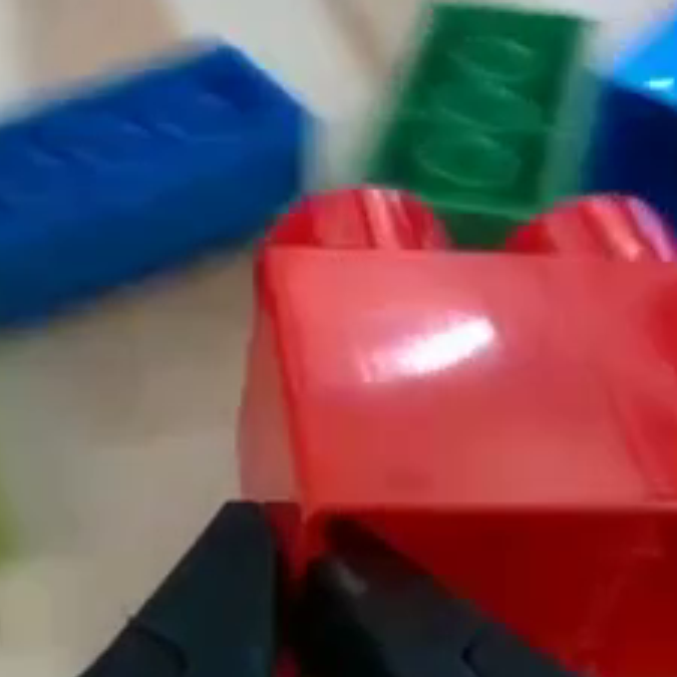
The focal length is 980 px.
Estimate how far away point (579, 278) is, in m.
0.115
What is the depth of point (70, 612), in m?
0.128
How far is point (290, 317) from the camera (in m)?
0.110
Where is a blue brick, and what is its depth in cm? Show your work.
Location: (142, 173)
Endpoints: (93, 86), (155, 271)
Span in pixels = √((155 - 93)² + (271 - 86)²) = 195 px
Actual span ≈ 3.3 cm
Depth = focal length × actual span / span in pixels = 980 × 3.3 / 195 = 16.6 cm
